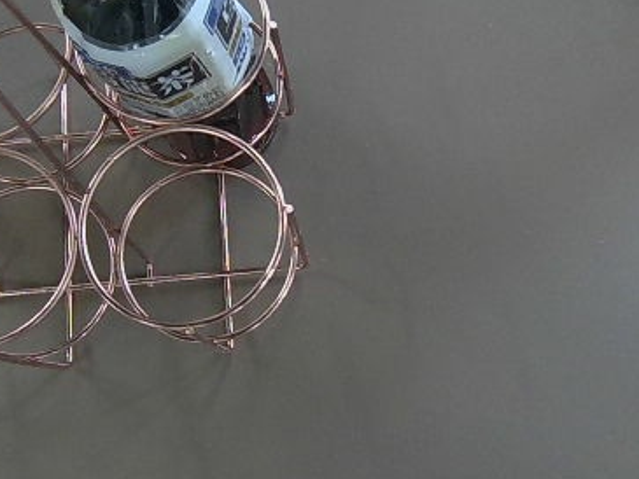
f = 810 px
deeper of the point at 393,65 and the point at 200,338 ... point at 393,65
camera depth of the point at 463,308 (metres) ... 0.44
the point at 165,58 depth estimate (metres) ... 0.29
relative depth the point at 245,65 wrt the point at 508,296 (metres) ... -0.08
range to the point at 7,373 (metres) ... 0.44
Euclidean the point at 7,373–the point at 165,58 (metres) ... 0.23
